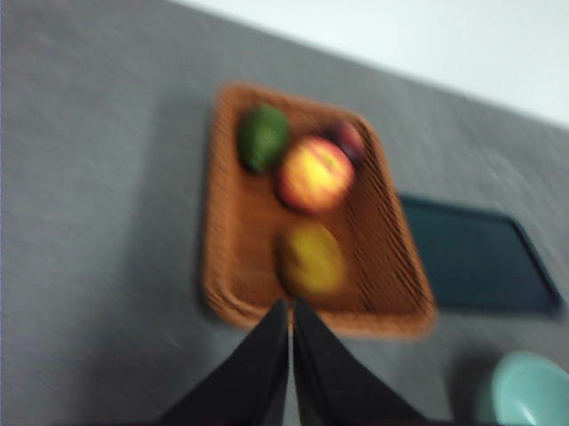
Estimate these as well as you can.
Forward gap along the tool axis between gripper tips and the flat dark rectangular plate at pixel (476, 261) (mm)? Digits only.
340
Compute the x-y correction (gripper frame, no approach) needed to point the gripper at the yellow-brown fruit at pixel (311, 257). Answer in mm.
right: 16, then down: 82
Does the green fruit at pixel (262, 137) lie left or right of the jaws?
left
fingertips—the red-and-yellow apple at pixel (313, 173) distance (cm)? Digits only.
26.7
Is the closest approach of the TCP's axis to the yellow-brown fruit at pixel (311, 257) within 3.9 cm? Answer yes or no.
No.
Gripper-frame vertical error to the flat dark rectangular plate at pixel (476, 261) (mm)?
down: 158
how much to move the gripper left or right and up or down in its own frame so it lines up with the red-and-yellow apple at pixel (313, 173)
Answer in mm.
right: 20, then down: 27
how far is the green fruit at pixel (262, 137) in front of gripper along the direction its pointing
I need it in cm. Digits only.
30.4
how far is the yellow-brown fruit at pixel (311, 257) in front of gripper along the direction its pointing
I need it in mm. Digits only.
199
